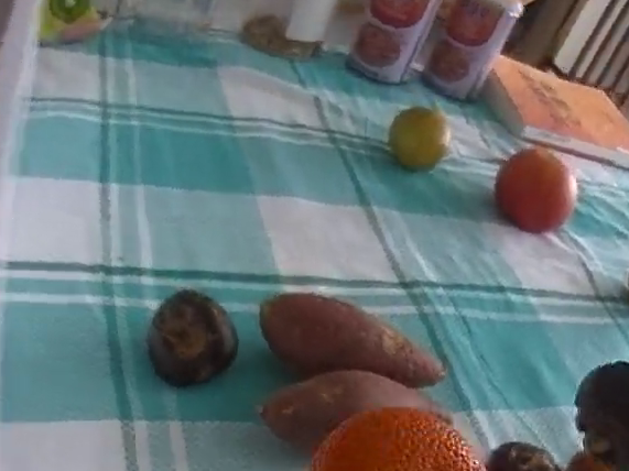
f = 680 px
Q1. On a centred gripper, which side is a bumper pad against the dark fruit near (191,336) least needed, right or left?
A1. right

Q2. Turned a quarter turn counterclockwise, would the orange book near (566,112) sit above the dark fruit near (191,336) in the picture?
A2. yes

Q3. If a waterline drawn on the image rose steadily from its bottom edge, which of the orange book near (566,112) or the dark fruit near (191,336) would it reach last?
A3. the orange book

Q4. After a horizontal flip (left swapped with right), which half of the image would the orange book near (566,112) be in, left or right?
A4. left

